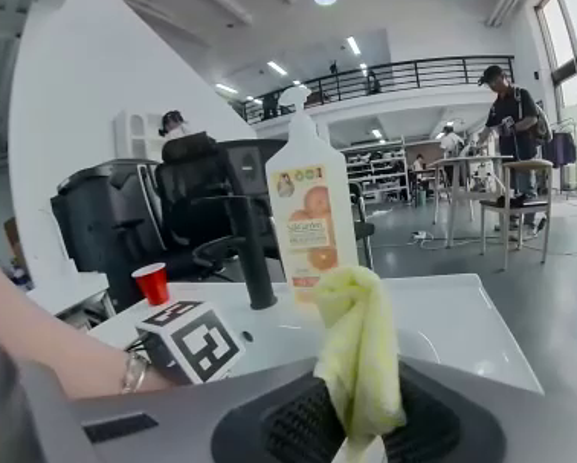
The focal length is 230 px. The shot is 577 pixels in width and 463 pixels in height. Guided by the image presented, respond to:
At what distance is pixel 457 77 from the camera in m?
3.867

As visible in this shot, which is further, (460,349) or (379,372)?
(460,349)

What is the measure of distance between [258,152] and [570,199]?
4.989 metres

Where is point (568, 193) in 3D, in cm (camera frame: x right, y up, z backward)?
(515.1, 85.3, -224.1)

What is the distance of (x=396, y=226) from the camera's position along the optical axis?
8.688 ft

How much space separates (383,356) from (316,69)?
6988mm

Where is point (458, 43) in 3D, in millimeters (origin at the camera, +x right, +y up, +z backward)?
(3554, 4614, -3557)

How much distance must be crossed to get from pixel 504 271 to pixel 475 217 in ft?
5.313

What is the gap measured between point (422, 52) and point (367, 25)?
1486 millimetres

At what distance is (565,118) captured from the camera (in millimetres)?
2009

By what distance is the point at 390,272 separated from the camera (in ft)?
4.847

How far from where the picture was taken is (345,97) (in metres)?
5.465

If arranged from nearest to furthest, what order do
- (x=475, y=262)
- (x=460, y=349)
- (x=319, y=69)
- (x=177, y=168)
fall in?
1. (x=460, y=349)
2. (x=475, y=262)
3. (x=177, y=168)
4. (x=319, y=69)

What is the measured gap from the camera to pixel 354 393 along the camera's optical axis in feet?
0.242

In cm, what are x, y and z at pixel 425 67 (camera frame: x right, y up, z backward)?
(292.3, 402.2, -417.5)

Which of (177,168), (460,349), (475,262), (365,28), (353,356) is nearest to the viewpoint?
(353,356)

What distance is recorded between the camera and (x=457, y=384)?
0.051m

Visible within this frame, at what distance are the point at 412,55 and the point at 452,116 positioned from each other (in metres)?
1.815

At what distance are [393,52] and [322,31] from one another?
1795 millimetres

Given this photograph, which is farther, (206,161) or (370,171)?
(370,171)

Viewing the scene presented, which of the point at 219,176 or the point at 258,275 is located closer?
the point at 258,275

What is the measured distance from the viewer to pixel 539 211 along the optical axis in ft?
2.802

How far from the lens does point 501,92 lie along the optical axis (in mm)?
1251
